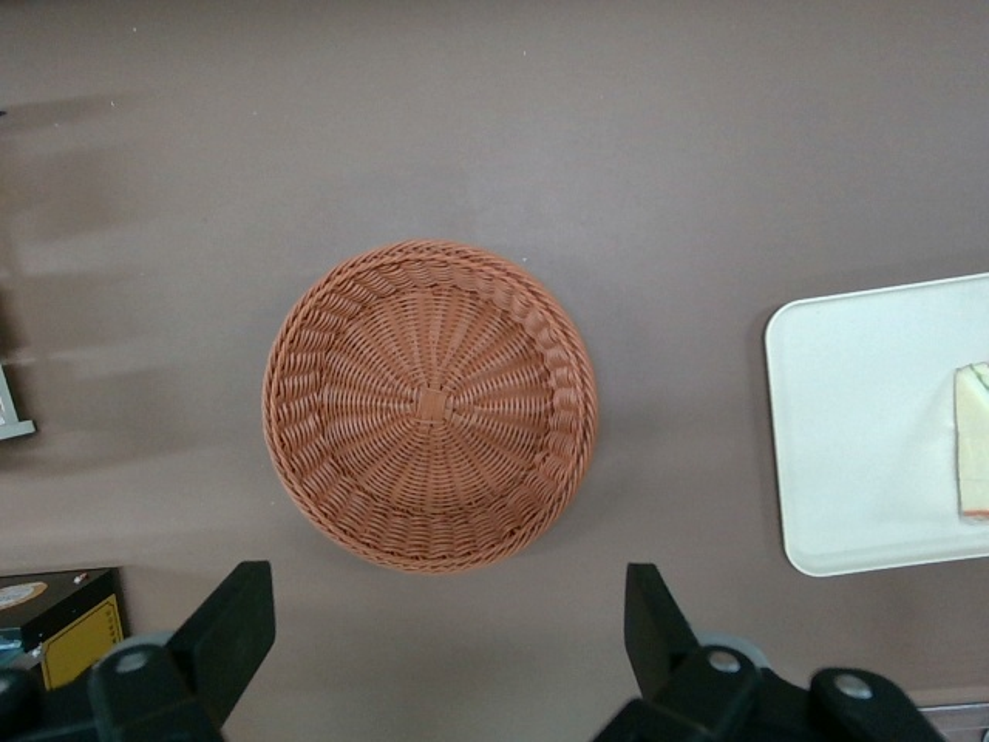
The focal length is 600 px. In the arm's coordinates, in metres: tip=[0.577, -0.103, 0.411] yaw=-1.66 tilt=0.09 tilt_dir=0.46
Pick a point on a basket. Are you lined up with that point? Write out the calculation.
Basket: at (430, 398)
Where the gripper would land: (504, 399)
Offset right in the image ≈ -0.068 m
Offset up in the image ≈ 0.002 m
Image right, in the arm's axes = (cos(yaw), sin(yaw)) = (cos(-1.66), sin(-1.66)) = (-0.089, -0.996)
Image up, in the arm's axes = (-sin(yaw), cos(yaw)) = (0.996, -0.089)
Move = offset right * image right + offset up * image up = -0.068 * (-0.089, -0.996) + 0.002 * (0.996, -0.089) = (0.008, 0.068) m
New position = tip + move = (0.577, -0.103) + (0.008, 0.068) = (0.585, -0.035) m
Distance to move = sqrt(0.008^2 + 0.068^2) = 0.068 m
Lined up (within 0.02 m)? 0.068 >= 0.02, so no
